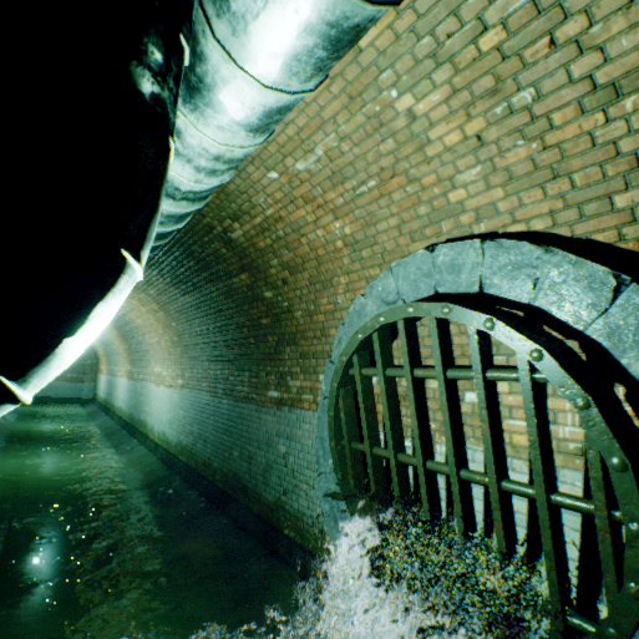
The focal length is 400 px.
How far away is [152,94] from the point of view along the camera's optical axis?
1323 mm

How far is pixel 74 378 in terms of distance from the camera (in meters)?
26.0

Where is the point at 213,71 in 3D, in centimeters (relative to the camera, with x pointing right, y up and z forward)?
(-44, 102, 165)

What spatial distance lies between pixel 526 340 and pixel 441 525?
173 centimetres

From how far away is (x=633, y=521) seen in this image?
1.99 meters

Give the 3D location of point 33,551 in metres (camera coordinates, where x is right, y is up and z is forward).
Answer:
(-4.15, -3.36, 5.43)

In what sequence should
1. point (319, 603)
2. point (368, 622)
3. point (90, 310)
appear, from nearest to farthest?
point (90, 310), point (368, 622), point (319, 603)

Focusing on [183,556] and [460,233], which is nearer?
[460,233]

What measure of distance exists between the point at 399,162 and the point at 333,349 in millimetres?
1988

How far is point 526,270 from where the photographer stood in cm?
262

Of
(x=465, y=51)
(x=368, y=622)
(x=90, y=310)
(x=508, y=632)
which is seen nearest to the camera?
(x=90, y=310)

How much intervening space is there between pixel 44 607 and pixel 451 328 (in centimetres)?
529

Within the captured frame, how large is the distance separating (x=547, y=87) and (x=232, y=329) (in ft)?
18.9

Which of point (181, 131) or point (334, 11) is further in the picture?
point (181, 131)

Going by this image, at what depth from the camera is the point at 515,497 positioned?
2.90 m

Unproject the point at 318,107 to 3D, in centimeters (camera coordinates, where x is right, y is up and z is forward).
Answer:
(-2, 159, 305)

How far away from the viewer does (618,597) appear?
2.07m

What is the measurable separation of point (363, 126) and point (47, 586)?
616 centimetres

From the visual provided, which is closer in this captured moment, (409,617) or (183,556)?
(409,617)

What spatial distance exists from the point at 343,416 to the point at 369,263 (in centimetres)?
151

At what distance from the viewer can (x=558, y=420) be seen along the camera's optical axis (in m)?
2.73

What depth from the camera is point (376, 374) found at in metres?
3.47

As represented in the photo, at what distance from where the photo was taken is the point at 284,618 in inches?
157
